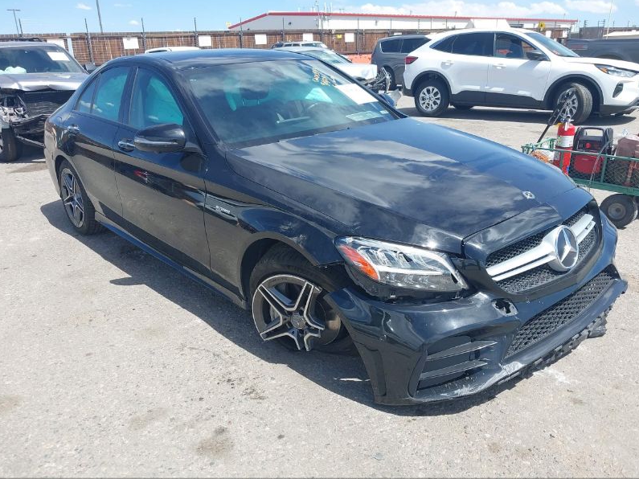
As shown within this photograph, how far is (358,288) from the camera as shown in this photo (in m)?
2.49

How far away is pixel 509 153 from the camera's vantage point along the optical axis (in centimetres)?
340

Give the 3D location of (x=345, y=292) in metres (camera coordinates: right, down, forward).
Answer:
(0.12, 0.24, 2.53)

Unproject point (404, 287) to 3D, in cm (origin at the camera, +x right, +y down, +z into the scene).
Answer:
(37, 21, 240)

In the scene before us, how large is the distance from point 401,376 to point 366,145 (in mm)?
1486

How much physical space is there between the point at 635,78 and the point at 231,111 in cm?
936

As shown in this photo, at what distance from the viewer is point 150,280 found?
4.27 meters

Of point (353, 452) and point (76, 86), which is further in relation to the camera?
point (76, 86)

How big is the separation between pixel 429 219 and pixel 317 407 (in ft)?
3.53

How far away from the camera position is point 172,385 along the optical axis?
9.75 ft

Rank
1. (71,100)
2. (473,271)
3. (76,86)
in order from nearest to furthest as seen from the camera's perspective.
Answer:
(473,271) < (71,100) < (76,86)

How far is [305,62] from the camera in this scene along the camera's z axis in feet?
14.1

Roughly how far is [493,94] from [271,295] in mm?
9460

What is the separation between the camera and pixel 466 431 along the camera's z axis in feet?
8.39

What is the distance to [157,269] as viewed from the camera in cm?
447

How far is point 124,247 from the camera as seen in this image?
16.4ft

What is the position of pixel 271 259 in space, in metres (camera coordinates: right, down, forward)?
(-0.25, 0.11, 2.89)

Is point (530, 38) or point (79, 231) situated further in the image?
point (530, 38)

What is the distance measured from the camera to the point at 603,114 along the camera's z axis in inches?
408

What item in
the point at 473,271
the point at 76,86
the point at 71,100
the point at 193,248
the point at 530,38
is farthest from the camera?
the point at 530,38

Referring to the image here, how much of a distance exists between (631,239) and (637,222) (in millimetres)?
542

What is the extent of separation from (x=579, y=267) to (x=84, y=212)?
4.08m

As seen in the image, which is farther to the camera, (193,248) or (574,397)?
(193,248)
